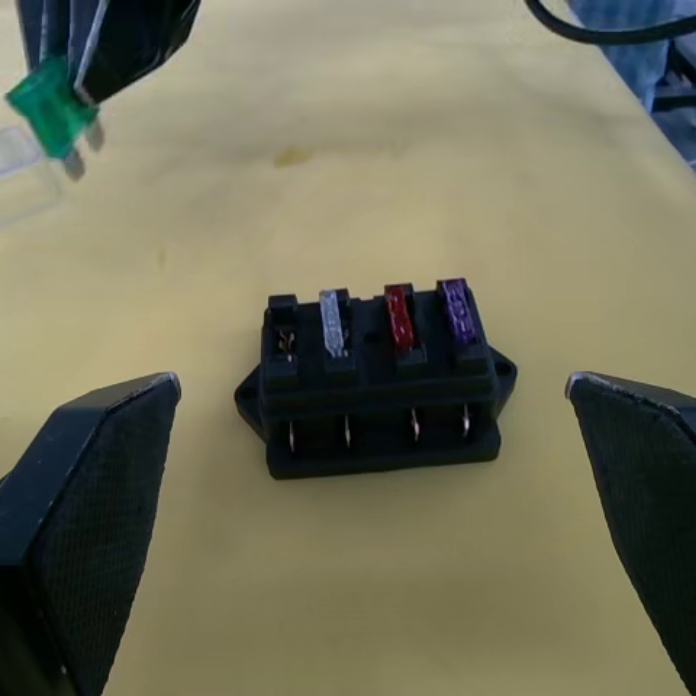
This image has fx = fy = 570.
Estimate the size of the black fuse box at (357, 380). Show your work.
True size ≈ 7.8 cm
Endpoints: (236, 391), (515, 367)
Size in the image = √((515 − 236)² + (391 − 367)²) = 280 px
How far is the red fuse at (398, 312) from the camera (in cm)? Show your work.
True size ≈ 1.7 cm
Endpoints: (393, 286), (406, 351)
Size in the image = √((406 − 393)² + (351 − 286)²) = 66 px
Depth = focal length × true size / size in the image = 570 × 1.7 / 66 = 14.7 cm
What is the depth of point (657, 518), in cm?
7.7
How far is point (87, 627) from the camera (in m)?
0.066
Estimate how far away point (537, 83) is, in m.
0.281
